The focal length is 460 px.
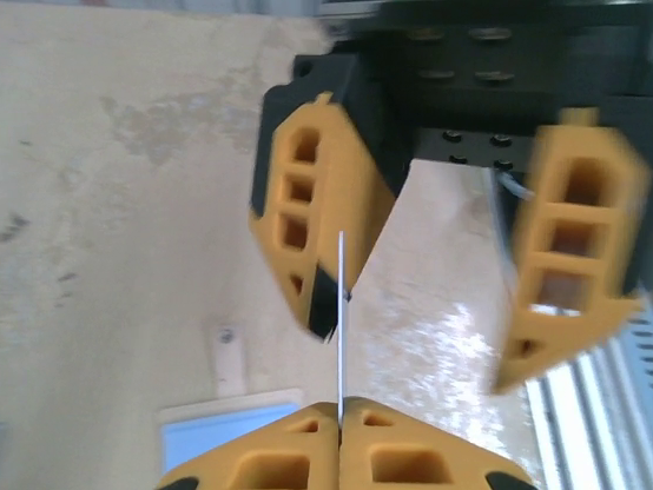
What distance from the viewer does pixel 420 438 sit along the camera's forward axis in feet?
0.237

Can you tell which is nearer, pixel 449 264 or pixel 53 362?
pixel 53 362

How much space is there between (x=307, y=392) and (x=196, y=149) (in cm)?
26.2

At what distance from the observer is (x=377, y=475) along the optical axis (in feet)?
0.235

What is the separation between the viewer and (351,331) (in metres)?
0.372

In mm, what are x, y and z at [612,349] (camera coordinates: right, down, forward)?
(239, 87, 375)

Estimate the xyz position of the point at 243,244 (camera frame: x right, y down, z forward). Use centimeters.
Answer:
(-7.3, 0.0, 40.8)

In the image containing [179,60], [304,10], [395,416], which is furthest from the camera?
[304,10]

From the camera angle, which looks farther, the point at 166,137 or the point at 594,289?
the point at 166,137

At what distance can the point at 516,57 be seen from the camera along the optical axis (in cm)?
11.4

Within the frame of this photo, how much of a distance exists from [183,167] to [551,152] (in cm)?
39.8

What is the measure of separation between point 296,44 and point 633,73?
50.6 centimetres

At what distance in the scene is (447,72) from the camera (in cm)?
12.9

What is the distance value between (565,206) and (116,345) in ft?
1.140

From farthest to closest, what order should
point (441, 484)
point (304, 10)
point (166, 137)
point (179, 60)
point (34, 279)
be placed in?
1. point (304, 10)
2. point (179, 60)
3. point (166, 137)
4. point (34, 279)
5. point (441, 484)

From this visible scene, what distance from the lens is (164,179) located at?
438mm

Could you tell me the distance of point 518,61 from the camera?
11.6 cm

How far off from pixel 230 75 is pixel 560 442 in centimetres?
47.3

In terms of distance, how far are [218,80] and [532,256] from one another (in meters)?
0.477

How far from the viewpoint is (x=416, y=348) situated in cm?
36.8

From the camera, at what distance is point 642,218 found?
92 mm

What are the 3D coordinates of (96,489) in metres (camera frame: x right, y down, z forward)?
(-0.155, 0.165, 0.307)

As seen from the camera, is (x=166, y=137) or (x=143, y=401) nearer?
(x=143, y=401)
